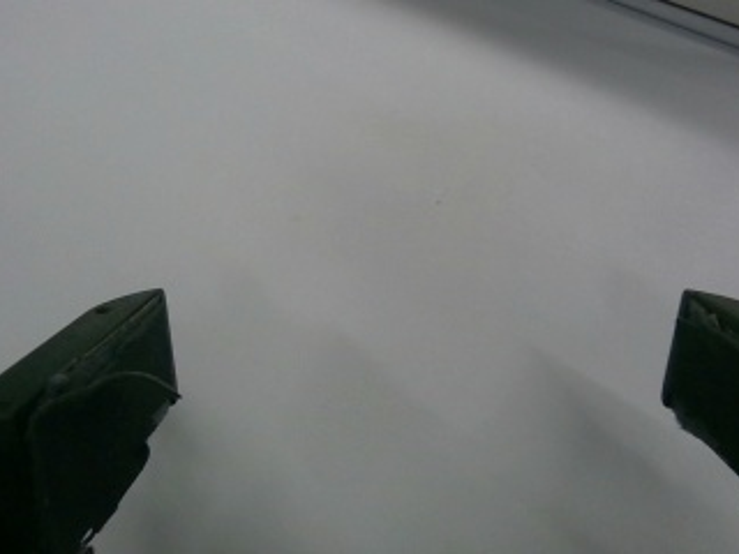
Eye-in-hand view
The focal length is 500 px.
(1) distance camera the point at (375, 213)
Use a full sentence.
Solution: From the lens, the point at (375, 213) is about 14.4 centimeters away.
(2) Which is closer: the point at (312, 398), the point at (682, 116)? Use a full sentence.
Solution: Of the point at (312, 398) and the point at (682, 116), nearest the camera position is the point at (312, 398).
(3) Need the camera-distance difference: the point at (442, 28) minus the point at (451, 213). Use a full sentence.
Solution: The range offset of the point at (442, 28) beyond the point at (451, 213) is 3.7 centimeters.
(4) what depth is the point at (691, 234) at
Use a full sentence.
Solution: The photo places the point at (691, 234) at a depth of 13.5 centimeters.
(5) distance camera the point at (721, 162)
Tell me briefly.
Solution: The point at (721, 162) sits 14.5 centimeters from the camera.
